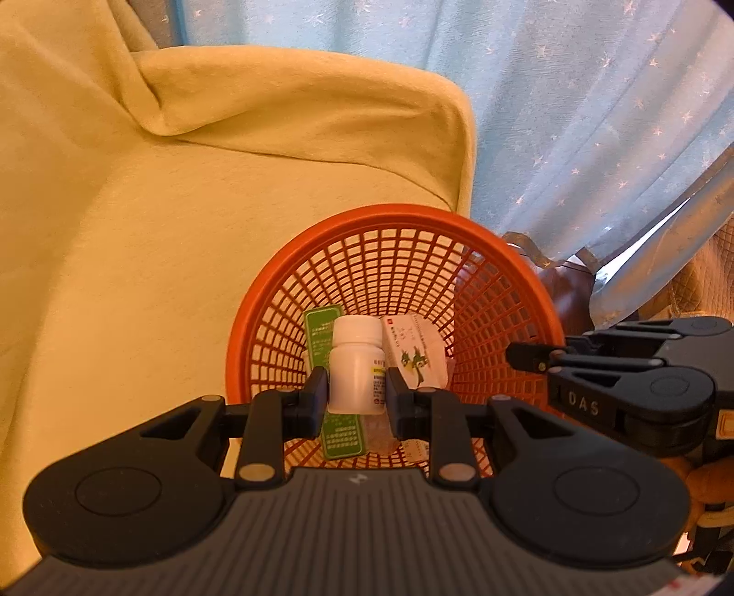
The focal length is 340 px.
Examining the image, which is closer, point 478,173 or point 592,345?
point 592,345

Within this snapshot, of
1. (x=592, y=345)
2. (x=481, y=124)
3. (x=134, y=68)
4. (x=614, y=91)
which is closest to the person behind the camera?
(x=592, y=345)

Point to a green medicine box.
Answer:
[324, 337]

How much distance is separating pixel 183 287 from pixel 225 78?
0.302m

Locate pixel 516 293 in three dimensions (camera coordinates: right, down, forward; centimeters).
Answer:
(10.6, -0.3, 21.9)

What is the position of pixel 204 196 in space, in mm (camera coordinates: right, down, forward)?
(-227, -147, 450)

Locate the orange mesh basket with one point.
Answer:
[395,220]

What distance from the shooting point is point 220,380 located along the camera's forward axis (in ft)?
1.131

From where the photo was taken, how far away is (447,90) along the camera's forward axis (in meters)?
0.398

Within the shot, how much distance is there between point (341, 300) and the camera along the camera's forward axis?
27.6cm

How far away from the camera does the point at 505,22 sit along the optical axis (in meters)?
0.406

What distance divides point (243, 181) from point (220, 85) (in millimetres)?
156

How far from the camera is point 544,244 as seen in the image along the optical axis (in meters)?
0.919

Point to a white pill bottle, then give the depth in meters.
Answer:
(357, 367), 0.149 meters

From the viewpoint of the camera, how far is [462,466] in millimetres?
64

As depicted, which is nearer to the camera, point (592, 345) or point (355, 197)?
point (592, 345)

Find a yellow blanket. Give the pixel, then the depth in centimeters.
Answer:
(138, 229), 40.9 centimeters

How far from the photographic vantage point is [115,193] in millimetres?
426

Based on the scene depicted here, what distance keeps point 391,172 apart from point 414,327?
32.4cm

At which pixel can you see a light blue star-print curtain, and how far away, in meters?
[574, 115], 0.459 meters

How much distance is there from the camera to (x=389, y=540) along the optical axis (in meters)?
0.045

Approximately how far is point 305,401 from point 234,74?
1.557ft
